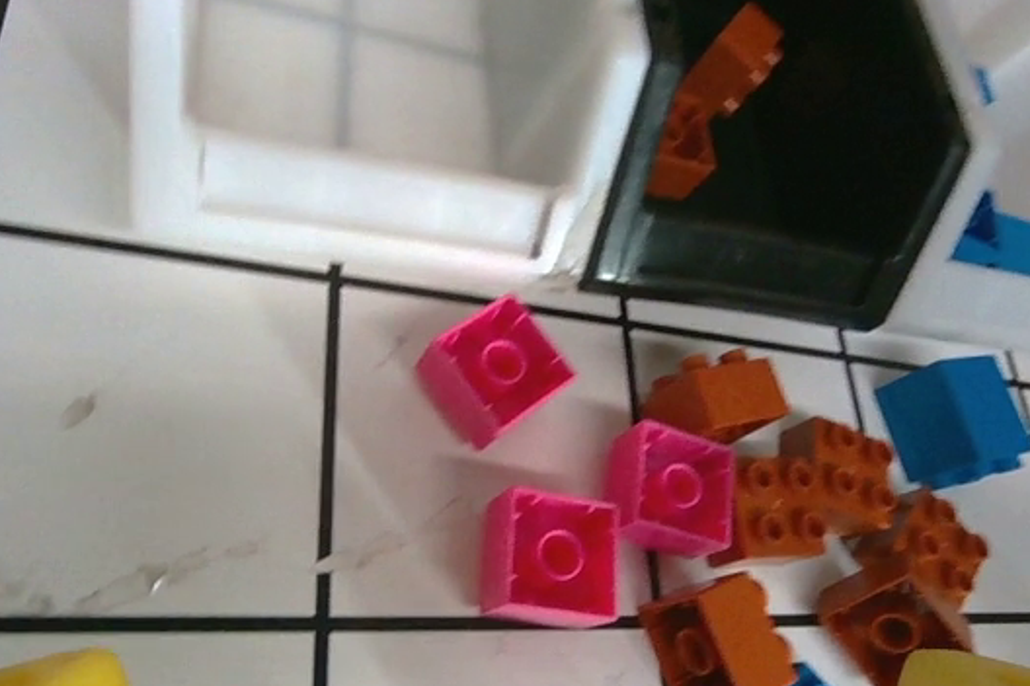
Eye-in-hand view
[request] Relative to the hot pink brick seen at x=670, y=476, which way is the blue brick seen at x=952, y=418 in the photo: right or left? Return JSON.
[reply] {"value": "right"}
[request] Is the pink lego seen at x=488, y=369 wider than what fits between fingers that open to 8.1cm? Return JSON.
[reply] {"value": false}
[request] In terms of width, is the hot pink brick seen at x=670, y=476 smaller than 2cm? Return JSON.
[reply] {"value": false}
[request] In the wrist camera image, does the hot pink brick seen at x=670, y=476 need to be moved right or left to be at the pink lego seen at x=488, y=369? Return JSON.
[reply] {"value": "left"}
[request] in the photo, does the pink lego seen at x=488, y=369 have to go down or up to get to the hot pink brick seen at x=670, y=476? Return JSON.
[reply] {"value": "down"}
